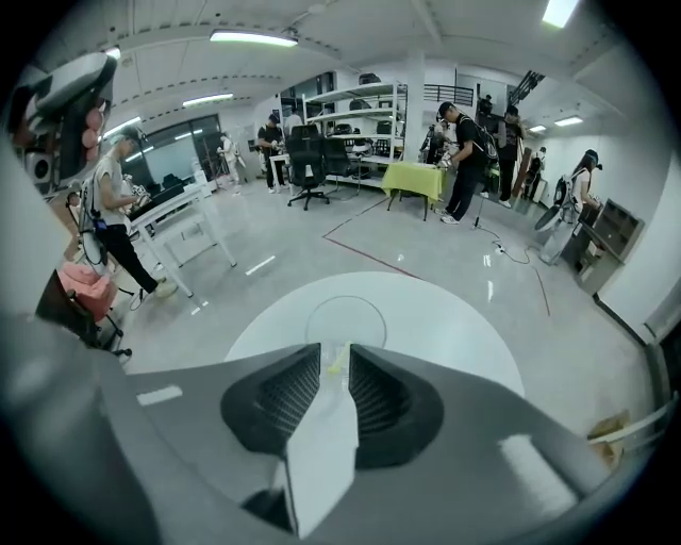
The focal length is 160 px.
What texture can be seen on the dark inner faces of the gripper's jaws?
Fine ridges

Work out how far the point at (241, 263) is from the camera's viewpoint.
about 5.4 feet

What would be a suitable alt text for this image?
Wide-angle gripper view of people working at stations around a bright, white-walled room.

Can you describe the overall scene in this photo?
A fisheye view from a gripper shows a bright indoor workspace with a glossy pale floor and strip lights overhead. Several people, some wearing caps and backpacks, stand working at tables and other furniture around the room. A white round surface sits just in front of the gripper, with shelving and office chairs farther back.

